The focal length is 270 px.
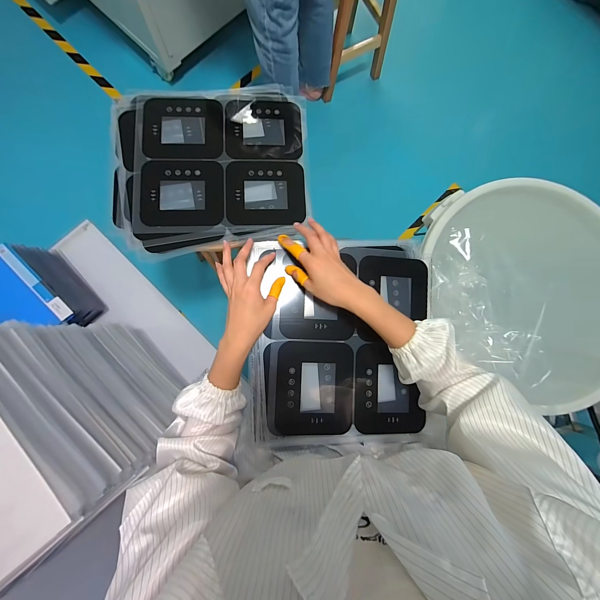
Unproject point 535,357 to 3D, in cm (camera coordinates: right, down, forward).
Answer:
(57.0, 13.8, 66.2)

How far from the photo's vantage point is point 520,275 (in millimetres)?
806

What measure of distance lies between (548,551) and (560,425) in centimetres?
117.0

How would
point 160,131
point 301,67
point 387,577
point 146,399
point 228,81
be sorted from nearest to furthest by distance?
1. point 387,577
2. point 160,131
3. point 146,399
4. point 301,67
5. point 228,81

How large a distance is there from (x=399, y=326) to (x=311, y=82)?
4.000 feet

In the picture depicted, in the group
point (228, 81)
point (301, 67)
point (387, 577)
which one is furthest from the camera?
point (228, 81)

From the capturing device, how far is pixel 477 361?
653 millimetres

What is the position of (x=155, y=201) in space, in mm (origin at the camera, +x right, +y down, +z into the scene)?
(-262, -180, 497)

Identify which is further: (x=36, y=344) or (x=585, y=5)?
(x=585, y=5)

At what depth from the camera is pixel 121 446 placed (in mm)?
552

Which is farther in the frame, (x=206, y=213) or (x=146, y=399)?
(x=146, y=399)

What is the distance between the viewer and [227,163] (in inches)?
20.39

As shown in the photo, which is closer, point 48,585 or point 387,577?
point 387,577

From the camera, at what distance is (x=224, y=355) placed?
39.0 centimetres

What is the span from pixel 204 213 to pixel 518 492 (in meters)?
0.558

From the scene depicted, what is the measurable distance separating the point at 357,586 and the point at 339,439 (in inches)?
10.56

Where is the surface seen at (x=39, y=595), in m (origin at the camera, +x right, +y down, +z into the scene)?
(-0.523, 0.593, 0.550)

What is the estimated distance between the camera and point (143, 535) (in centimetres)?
25.8

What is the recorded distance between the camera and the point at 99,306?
3.529 feet

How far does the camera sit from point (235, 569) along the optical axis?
0.708ft

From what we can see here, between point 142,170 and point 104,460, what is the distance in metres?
0.529

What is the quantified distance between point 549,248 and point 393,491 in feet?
2.423

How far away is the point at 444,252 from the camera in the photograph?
2.647ft
